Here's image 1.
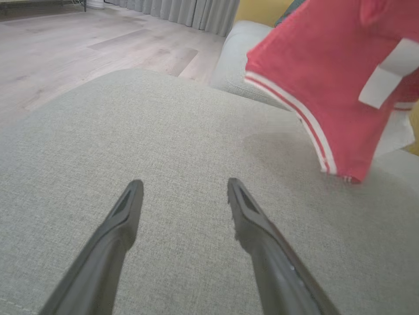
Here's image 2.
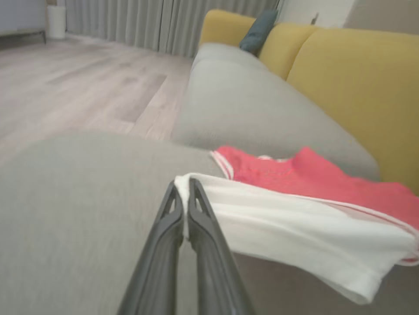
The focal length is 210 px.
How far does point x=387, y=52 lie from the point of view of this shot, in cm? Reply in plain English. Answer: Maybe 76.4 cm.
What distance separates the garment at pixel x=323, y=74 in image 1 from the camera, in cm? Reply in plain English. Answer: Close to 24.1 cm.
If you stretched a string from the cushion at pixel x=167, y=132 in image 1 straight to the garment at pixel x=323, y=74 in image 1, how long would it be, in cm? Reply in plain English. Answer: Straight line: 18.9 cm.
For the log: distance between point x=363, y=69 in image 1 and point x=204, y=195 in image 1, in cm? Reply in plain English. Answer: About 19.7 cm, straight-line.
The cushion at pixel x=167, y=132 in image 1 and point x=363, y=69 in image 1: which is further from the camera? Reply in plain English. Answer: The cushion at pixel x=167, y=132 in image 1 is further.
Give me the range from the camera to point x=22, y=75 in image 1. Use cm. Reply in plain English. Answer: Around 97.1 cm.
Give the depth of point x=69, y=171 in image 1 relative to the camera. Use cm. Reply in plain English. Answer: That's 19.7 cm.
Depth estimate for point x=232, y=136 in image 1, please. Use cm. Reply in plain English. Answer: Around 31.1 cm.
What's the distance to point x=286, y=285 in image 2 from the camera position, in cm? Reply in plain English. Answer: Maybe 18.8 cm.
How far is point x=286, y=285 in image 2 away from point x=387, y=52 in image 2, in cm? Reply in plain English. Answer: The distance is about 90.5 cm.
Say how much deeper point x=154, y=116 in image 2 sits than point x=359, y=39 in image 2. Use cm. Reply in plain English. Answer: Something like 37.2 cm.
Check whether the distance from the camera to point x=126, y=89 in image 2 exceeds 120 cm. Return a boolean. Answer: true
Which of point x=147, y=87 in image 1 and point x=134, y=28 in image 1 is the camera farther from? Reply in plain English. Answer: Point x=134, y=28 in image 1 is the farther one.
